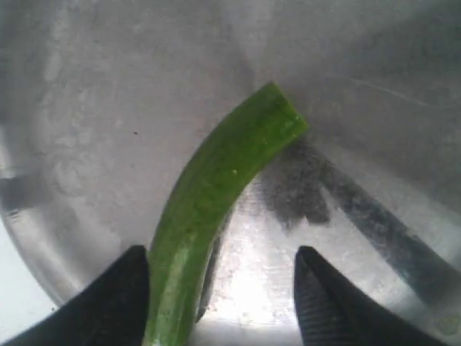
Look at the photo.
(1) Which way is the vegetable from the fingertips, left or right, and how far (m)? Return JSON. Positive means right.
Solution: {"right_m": 0.016}
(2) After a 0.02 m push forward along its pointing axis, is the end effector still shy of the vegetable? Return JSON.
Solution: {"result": true}
